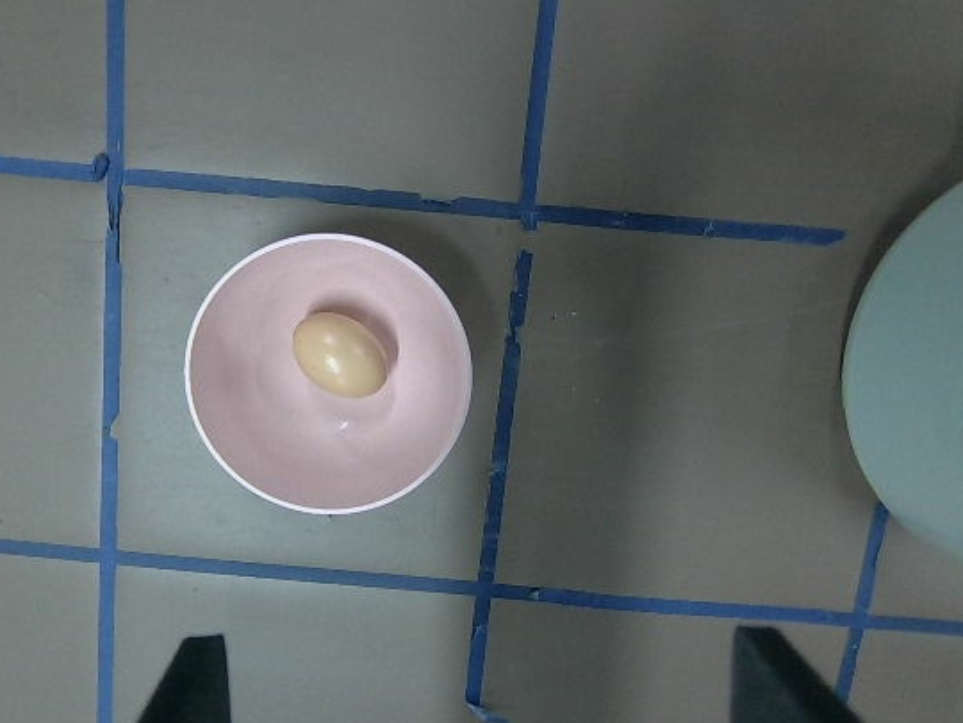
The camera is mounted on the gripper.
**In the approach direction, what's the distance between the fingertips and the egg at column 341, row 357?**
About 11.9 in.

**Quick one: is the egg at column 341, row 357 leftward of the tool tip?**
Yes.

